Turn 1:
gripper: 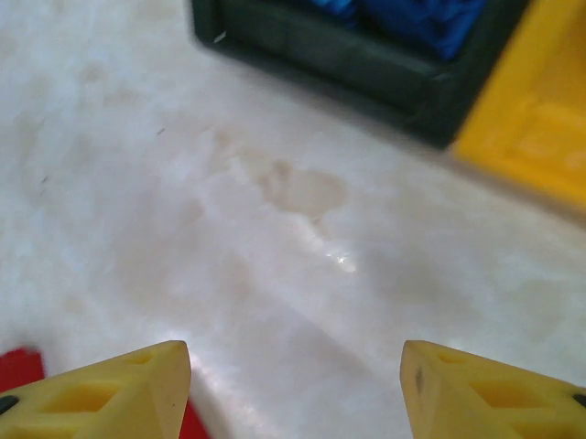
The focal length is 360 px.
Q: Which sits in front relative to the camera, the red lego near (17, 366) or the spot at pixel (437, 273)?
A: It looks like the spot at pixel (437, 273) is nearer.
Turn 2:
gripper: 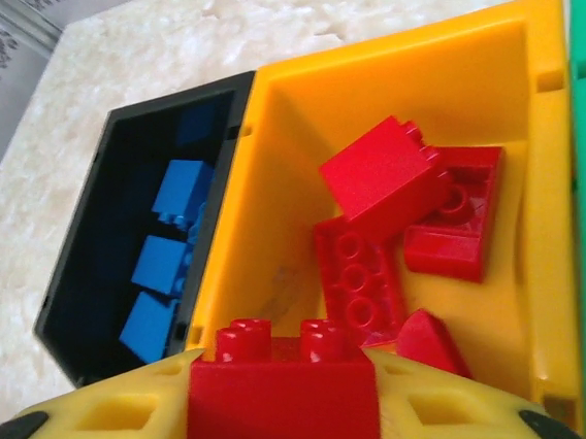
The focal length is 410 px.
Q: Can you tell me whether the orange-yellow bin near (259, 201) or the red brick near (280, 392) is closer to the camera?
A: The red brick is in front.
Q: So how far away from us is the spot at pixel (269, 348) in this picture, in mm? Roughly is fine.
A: Looks like 75mm.
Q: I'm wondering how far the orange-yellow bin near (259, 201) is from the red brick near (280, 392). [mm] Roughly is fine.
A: Around 115mm, point to point.
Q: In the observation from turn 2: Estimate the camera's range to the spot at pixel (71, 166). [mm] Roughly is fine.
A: It's roughly 435mm from the lens.
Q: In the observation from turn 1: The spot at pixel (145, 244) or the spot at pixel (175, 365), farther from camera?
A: The spot at pixel (145, 244).
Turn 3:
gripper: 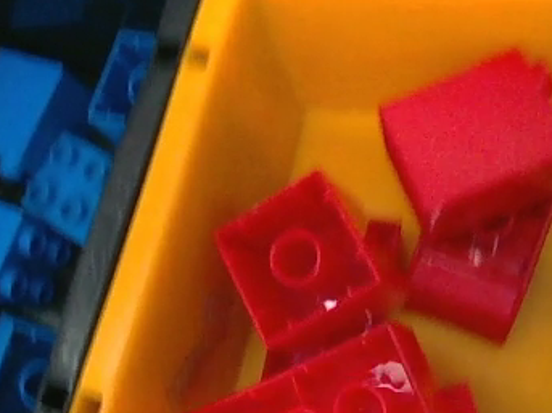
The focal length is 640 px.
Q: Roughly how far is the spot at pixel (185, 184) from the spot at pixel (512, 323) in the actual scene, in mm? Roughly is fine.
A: About 99mm.
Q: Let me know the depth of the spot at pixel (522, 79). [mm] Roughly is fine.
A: It's about 159mm away.
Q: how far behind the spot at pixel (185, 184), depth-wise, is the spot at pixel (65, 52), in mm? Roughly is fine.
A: Looks like 80mm.
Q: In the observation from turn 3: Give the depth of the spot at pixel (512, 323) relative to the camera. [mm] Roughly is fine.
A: About 178mm from the camera.
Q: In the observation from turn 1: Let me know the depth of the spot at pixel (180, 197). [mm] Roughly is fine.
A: 186mm, roughly.
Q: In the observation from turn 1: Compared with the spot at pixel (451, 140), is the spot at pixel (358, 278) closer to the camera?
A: no
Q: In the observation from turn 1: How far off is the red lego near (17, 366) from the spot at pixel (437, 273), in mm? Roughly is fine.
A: approx 214mm
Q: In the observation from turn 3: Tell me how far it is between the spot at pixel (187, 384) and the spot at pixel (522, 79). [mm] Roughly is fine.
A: 116mm or so.
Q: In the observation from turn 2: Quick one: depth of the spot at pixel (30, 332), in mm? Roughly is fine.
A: 365mm.
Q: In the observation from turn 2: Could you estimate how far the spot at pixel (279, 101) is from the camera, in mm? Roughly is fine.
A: The spot at pixel (279, 101) sits about 186mm away.
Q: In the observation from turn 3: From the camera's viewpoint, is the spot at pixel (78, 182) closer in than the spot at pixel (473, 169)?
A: no
